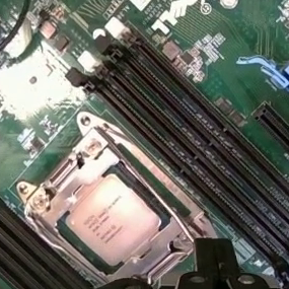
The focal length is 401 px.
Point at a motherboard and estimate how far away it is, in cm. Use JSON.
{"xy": [190, 41], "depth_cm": 19.2}
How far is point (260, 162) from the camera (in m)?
0.196
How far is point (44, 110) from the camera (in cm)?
21.2
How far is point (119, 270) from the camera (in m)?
0.219
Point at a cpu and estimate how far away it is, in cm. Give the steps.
Location: (111, 215)
Endpoints: (85, 191), (137, 247)
Apparent size = √((137 - 85)² + (247 - 191)²) = 76 px
Physical size ≈ 4.1 cm
Distance = focal length · physical size / apparent size = 401 · 4.1 / 76 = 21.6 cm
